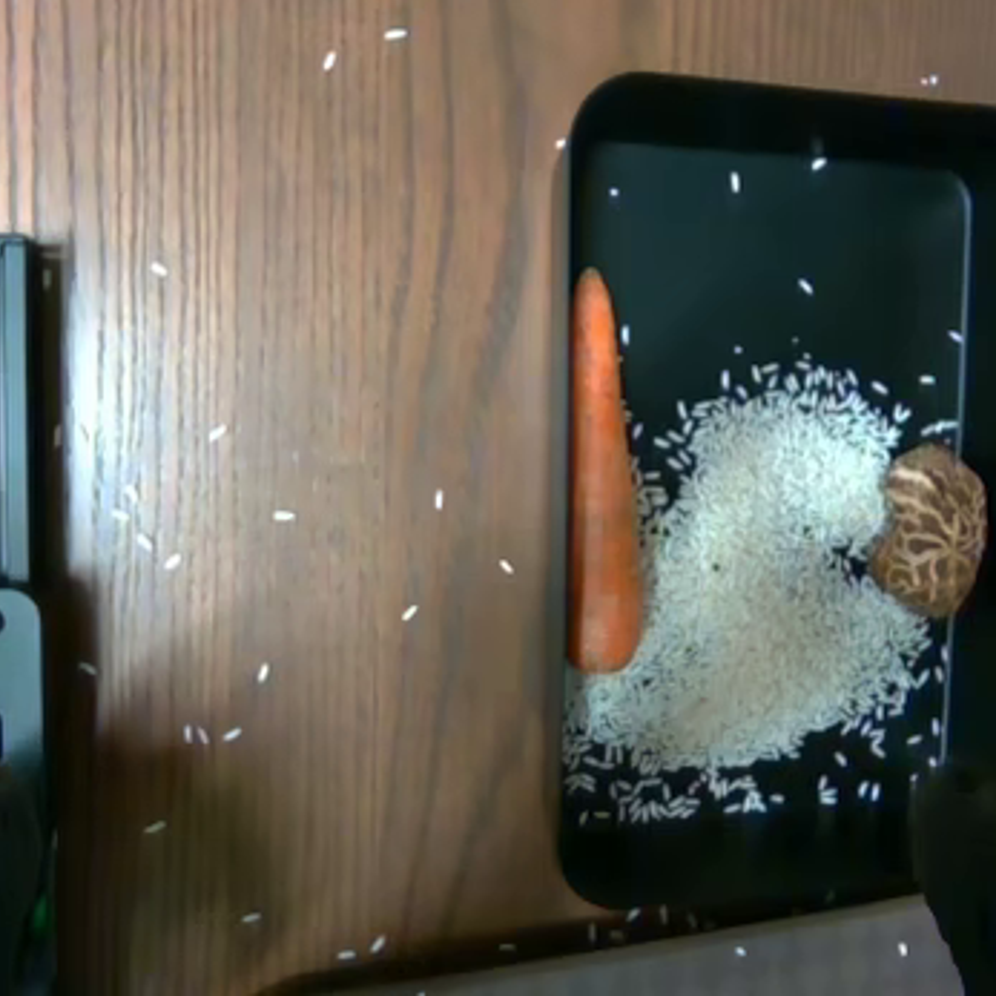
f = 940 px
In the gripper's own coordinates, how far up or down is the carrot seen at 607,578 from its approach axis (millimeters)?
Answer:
down 93 mm
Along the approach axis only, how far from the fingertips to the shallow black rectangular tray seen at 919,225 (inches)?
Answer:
11 in
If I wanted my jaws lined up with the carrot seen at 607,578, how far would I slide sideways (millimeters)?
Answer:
right 43 mm
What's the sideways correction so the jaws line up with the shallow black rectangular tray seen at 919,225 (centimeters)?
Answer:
right 17 cm
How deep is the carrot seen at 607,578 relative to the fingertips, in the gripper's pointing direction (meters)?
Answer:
0.19 m
